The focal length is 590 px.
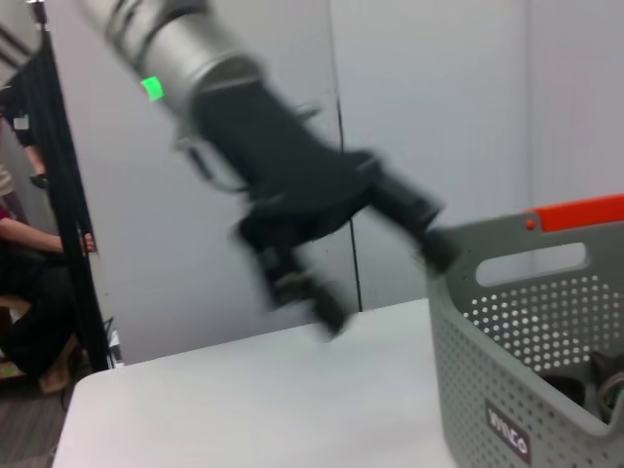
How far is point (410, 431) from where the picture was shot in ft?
1.859

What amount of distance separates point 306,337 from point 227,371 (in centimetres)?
11.9

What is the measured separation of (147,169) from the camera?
0.849 meters

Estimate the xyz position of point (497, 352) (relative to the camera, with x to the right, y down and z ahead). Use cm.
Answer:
(11.1, 7.0, 36.6)

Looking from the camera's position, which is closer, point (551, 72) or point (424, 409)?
point (424, 409)

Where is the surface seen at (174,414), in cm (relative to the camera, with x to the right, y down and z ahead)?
(-15.9, 19.6, 66.0)

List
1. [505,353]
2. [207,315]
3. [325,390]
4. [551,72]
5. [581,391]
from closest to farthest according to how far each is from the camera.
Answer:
[505,353], [581,391], [325,390], [551,72], [207,315]

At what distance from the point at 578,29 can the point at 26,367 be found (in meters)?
2.324

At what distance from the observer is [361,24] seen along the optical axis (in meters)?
0.844

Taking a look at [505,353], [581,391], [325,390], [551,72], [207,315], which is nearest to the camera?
[505,353]

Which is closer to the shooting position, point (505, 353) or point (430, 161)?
point (505, 353)

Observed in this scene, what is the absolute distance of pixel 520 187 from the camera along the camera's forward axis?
3.025ft

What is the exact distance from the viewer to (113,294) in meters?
0.885

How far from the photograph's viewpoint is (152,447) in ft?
1.984

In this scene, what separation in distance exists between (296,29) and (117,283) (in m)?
0.452

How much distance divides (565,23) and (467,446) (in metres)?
0.544

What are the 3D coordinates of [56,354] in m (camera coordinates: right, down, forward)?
(-1.038, 0.461, 2.366)

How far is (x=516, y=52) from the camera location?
854 mm

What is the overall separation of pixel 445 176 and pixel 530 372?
0.610 m

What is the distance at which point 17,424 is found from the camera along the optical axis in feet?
7.238

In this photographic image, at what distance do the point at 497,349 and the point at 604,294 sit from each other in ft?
0.848

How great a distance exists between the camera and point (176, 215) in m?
0.874

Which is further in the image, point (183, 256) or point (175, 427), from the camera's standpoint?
point (183, 256)
